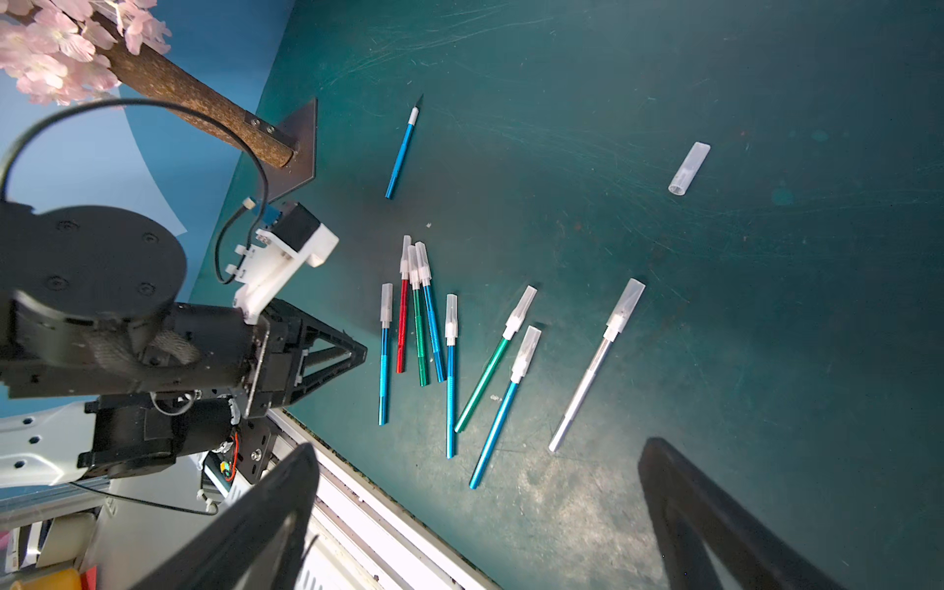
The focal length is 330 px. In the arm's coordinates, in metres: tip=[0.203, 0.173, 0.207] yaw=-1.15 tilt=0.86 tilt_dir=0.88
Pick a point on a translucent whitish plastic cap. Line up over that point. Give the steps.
Translucent whitish plastic cap: at (631, 296)
Where the gripper would land: (588, 413)
Offset right in the image ≈ 0.041 m
Offset up in the image ≈ 0.084 m
Image right, in the arm's axes = (cos(yaw), sin(yaw)) = (cos(-1.15), sin(-1.15)) = (0.408, -0.913)
Image up, in the arm's axes = (-sin(yaw), cos(yaw)) = (0.913, 0.408)
Move = offset right * image right + offset up * image up = 0.041 * (0.408, -0.913) + 0.084 * (0.913, 0.408) = (0.093, -0.003) m
New position = tip + move = (0.203, 0.173) + (0.093, -0.003) = (0.296, 0.170) m
Distance to move = sqrt(0.093^2 + (-0.003)^2) = 0.093 m
Lined up to begin with (within 0.02 m)? 0.093 >= 0.02, so no
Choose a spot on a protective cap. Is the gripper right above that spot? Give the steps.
Protective cap: at (532, 335)
Where the gripper would land: (588, 413)
Offset right in the image ≈ -0.040 m
Offset up in the image ≈ 0.060 m
Image right, in the arm's axes = (cos(yaw), sin(yaw)) = (cos(-1.15), sin(-1.15)) = (0.408, -0.913)
Image up, in the arm's axes = (-sin(yaw), cos(yaw)) = (0.913, 0.408)
Move = offset right * image right + offset up * image up = -0.040 * (0.408, -0.913) + 0.060 * (0.913, 0.408) = (0.038, 0.061) m
New position = tip + move = (0.203, 0.173) + (0.038, 0.061) = (0.241, 0.234) m
Distance to move = sqrt(0.038^2 + 0.061^2) = 0.072 m
Lined up (within 0.02 m)? 0.072 >= 0.02, so no
